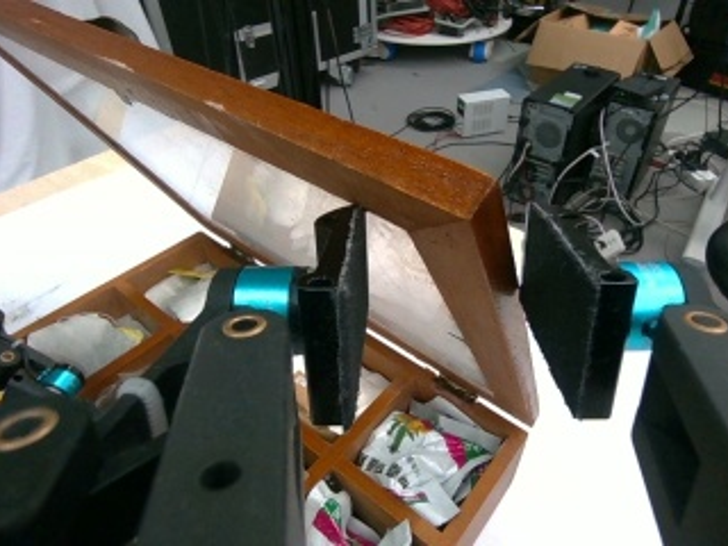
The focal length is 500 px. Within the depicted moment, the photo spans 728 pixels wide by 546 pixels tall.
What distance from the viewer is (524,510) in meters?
0.252

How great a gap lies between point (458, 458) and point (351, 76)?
256.2cm

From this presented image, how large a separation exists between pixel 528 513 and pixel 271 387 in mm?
240

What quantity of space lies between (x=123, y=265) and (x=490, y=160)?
1.674m

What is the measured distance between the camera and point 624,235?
145.8 centimetres

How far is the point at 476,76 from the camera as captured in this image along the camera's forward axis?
8.365 ft

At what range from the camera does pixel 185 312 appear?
0.980 feet

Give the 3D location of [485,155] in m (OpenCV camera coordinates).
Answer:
(0.480, -0.461, 1.906)

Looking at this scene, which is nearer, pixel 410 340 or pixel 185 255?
pixel 410 340

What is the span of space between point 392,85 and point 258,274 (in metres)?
2.565

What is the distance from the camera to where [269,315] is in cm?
7.8

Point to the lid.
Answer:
[267,126]

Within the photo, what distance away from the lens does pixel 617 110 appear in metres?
1.450

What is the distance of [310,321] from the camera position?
82 mm

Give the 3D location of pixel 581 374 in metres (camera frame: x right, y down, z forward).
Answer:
(0.038, 0.018, 0.083)

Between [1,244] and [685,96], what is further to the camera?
[685,96]

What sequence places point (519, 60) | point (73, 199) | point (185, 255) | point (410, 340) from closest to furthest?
point (410, 340) < point (185, 255) < point (73, 199) < point (519, 60)

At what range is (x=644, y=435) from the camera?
0.077 m
